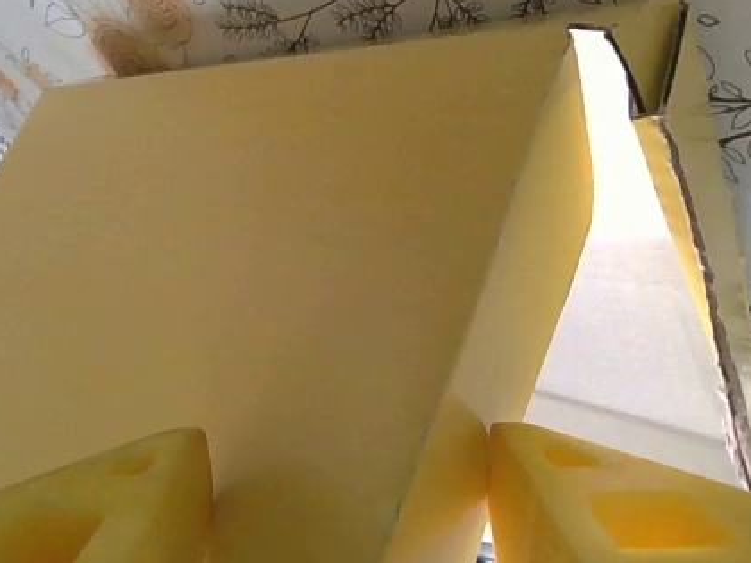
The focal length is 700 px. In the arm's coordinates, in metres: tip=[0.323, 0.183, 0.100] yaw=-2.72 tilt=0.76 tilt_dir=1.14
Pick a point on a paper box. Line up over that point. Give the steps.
Paper box: pixel (308, 260)
Going straight down, the gripper lands at: (348, 458)
Offset right in the picture ≈ -0.024 m
Offset up in the picture ≈ -0.002 m
Picture right, in the arm's axes = (cos(yaw), sin(yaw)) = (cos(-2.72), sin(-2.72)) = (-0.912, -0.409)
Picture up, in the arm's axes = (-sin(yaw), cos(yaw)) = (0.409, -0.912)
Move = offset right · picture right + offset up · picture up = -0.024 · (-0.912, -0.409) + (-0.002) · (0.409, -0.912) = (0.021, 0.012) m
Goal = tip + move = (0.323, 0.183) + (0.021, 0.012) = (0.344, 0.195) m
Distance to move = √(0.021² + 0.012²) = 0.024 m
Lined up to begin with (within 0.02 m)? 0.024 ≥ 0.02, so no
